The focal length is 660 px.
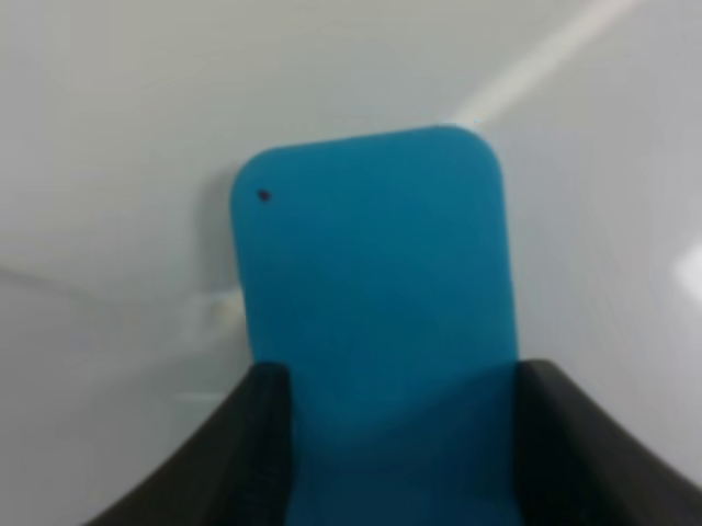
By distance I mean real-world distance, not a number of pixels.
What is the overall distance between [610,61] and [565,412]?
0.252 feet

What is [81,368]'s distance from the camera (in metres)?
0.137

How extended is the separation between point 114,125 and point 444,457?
0.303ft

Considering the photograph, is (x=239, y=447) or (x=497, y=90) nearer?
(x=239, y=447)

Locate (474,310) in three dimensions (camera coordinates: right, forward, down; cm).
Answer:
(2.1, 11.7, 0.8)

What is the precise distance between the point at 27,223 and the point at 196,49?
49 mm

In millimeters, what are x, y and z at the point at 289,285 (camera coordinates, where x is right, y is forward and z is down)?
(-12, 118, 3)

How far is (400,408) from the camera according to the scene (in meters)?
0.118

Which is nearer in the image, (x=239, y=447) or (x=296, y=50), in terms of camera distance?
(x=239, y=447)

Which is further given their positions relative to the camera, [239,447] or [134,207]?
[134,207]

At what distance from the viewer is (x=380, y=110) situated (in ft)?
0.446

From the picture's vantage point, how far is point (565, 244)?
136mm

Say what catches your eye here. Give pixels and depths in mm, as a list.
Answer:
- eraser [378, 318]: 117 mm

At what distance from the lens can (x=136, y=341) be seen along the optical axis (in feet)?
0.452

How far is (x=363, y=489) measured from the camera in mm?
120

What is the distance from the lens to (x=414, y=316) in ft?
0.384

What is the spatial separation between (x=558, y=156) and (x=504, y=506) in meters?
0.069

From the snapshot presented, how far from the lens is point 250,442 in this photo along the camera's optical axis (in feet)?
0.315
